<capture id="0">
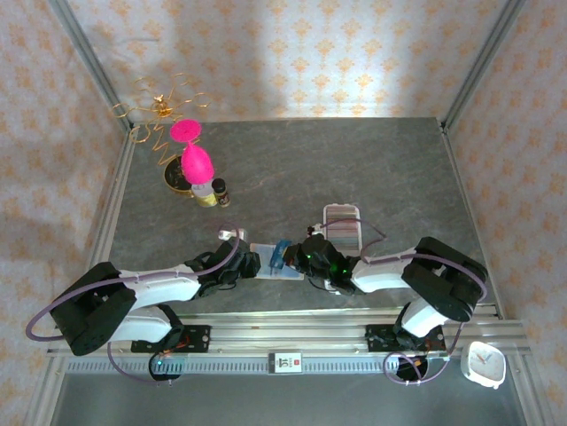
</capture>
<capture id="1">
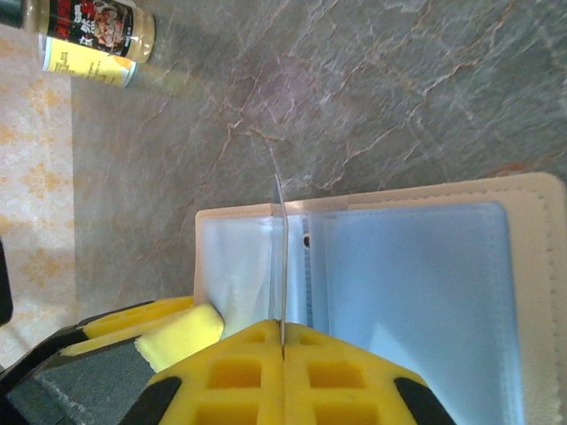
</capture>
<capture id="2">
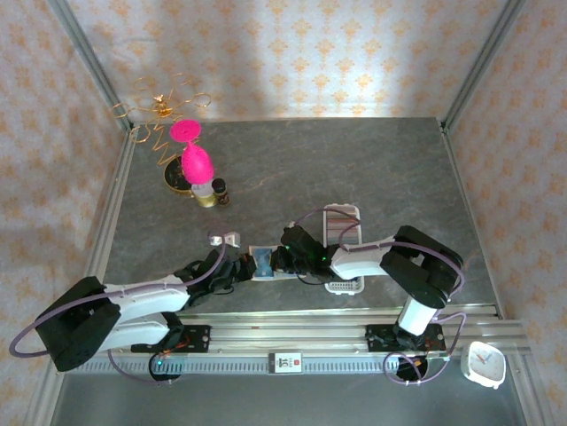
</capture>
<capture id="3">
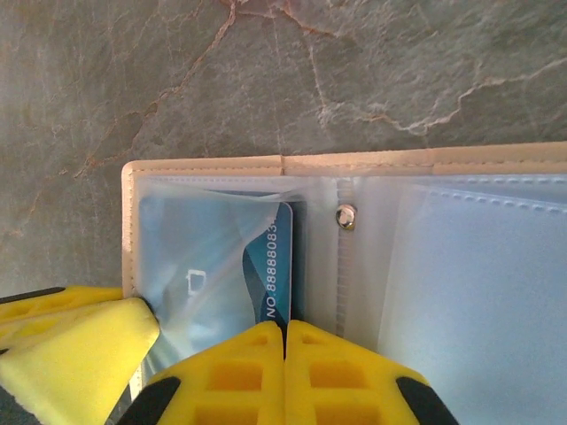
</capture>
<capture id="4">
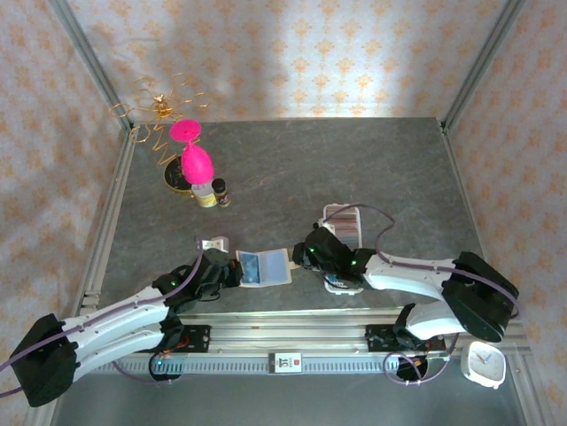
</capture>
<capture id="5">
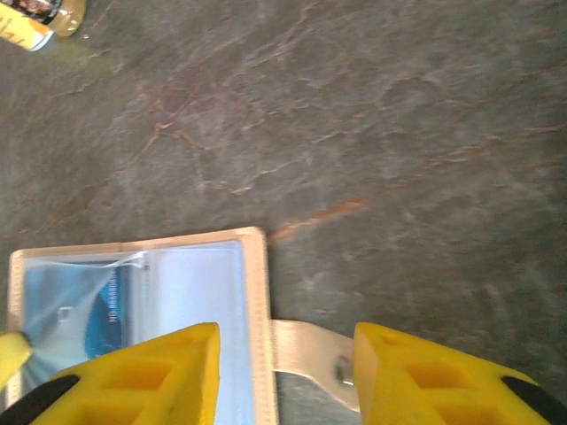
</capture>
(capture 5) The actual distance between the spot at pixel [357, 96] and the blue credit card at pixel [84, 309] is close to 17.3 cm.
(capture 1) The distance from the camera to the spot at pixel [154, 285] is 26.1 cm.
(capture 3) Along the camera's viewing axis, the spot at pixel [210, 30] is 12.0 cm out.
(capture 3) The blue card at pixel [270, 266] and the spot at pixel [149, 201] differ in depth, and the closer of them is the blue card at pixel [270, 266].
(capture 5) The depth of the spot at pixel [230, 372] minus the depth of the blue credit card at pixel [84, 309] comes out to -2.4 cm.
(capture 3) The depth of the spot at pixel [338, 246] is 8.9 cm.
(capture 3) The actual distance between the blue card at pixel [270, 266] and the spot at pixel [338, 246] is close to 1.8 cm.
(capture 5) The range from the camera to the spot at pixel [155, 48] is 21.6 cm.
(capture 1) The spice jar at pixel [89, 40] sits 24.1 cm from the camera.
